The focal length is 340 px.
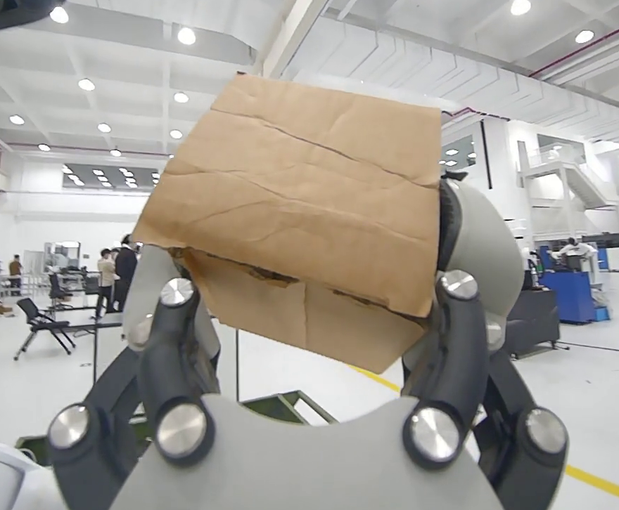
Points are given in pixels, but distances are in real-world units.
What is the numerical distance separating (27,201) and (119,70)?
12.953ft

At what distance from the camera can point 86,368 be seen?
4209 millimetres

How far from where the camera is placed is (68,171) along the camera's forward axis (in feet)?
23.160

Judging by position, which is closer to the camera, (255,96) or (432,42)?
(255,96)

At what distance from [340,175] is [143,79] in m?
6.587

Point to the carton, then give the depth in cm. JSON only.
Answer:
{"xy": [298, 209], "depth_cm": 9.0}

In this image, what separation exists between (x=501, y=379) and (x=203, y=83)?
21.278 ft

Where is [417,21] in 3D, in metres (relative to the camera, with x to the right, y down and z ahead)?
(1.458, -3.216, 4.148)

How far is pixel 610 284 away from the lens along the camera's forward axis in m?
5.668

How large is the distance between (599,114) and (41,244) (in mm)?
11811

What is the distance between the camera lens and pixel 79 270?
21.688 feet

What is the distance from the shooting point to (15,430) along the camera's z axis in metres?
2.761

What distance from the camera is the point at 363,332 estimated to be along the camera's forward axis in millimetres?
108

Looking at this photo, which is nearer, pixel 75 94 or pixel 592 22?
pixel 592 22

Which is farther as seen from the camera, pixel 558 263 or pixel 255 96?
pixel 558 263

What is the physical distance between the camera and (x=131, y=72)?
5.019m

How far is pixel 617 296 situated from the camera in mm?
5340

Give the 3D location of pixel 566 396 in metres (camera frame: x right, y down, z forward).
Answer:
(1.988, 1.122, 2.640)
